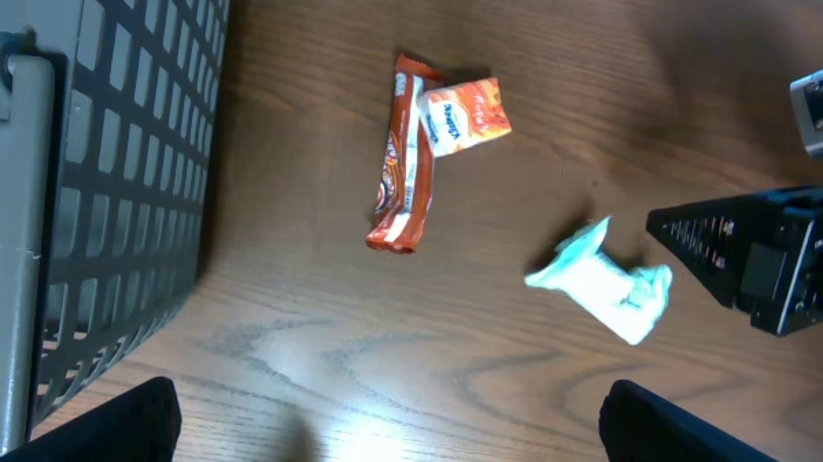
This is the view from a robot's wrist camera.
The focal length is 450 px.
Along the approach axis, how far is the small orange packet located at <464, 121> ahead of the jaws?

Around 0.302 metres.

Distance and direction, both horizontal and vertical, from the gripper's aim to the small orange packet located at <464, 121>?

0.063 metres right; 0.004 metres up.

